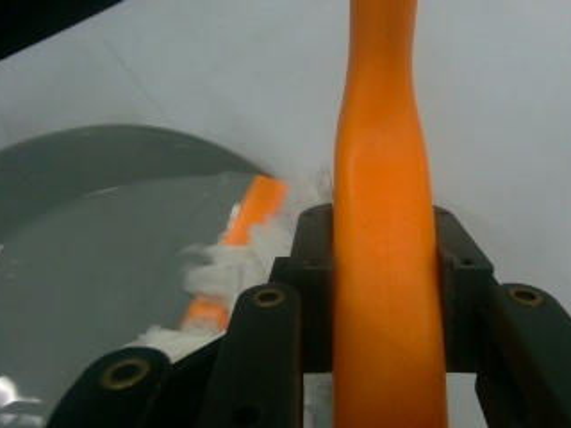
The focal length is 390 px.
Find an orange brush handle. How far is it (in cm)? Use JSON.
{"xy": [389, 386], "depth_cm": 7.4}
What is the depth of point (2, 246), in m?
0.211
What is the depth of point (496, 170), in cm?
19.1
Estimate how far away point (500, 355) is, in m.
0.070
